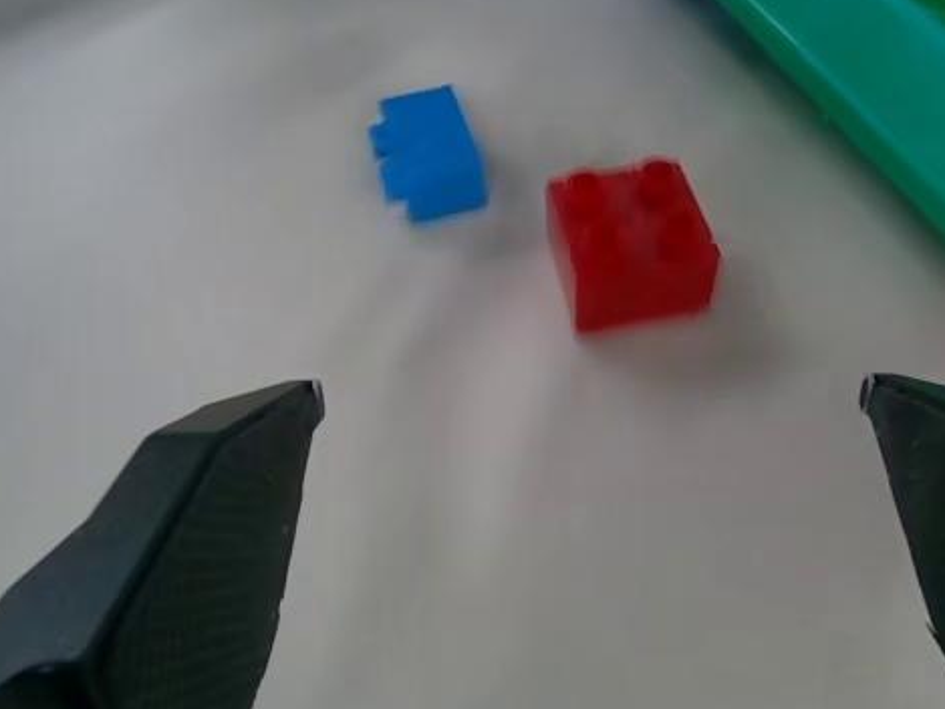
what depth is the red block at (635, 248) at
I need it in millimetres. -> Looks like 166mm.
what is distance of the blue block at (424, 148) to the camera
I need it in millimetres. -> I'd estimate 195mm.
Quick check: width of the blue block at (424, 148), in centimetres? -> That'd be about 2.4cm.
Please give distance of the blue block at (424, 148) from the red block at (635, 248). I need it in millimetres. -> Close to 64mm.
